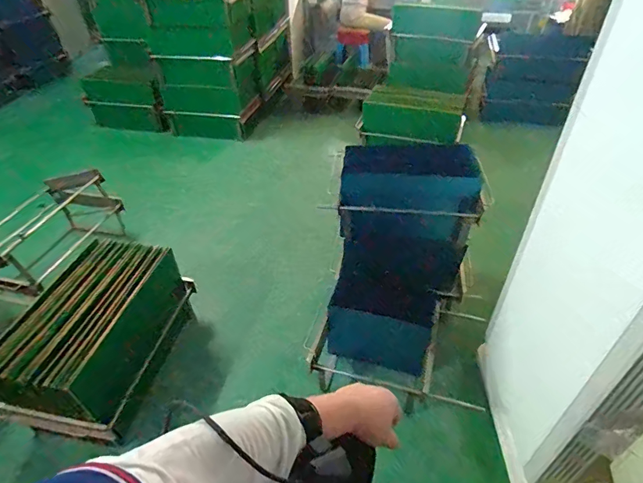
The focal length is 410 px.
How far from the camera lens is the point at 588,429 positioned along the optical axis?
3.354 feet

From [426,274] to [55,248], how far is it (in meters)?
2.21

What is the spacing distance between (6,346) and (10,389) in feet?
0.49

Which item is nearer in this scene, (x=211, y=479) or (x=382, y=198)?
(x=211, y=479)

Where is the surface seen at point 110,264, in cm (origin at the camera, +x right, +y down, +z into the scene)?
(-86.2, 9.4, 167.0)

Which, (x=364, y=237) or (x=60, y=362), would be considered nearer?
(x=60, y=362)

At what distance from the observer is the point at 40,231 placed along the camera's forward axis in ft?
7.60

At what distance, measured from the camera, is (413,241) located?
1752 millimetres

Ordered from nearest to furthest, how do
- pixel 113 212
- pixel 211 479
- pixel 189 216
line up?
pixel 211 479 < pixel 113 212 < pixel 189 216

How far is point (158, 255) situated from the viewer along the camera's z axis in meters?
1.70

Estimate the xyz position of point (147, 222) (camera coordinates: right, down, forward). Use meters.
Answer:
(-1.087, -0.122, 2.558)

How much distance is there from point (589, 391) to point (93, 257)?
5.843 feet

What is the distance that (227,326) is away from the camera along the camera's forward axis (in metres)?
1.87

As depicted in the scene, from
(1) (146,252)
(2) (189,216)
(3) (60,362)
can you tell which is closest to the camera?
(3) (60,362)

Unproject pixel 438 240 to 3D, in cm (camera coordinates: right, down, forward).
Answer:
(48.7, -0.4, 170.7)

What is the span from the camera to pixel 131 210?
2.54 m

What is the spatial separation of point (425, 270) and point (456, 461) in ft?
2.38

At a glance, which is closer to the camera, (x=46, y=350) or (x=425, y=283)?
(x=46, y=350)

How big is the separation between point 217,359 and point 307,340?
0.48 meters

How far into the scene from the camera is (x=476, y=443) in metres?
1.47

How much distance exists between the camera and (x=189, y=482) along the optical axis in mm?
339

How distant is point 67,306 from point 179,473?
4.631 feet

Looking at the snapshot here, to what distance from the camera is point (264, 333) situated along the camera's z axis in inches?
73.70
